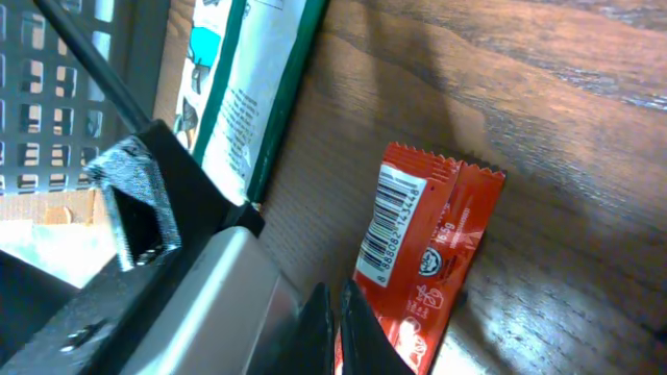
Counting items across the picture from one side, which side, right or left, should you count from for the mint wipes pack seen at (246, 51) to be counted after the barcode?
Answer:
right
In a pixel editor, which arrow, left or right, would you hold to drag a marker placed on the barcode over to the mint wipes pack?
Answer:
left
If the only one of the mint wipes pack and the barcode left unmoved is the one nearest the lens, is the barcode left unmoved?
Answer:
yes
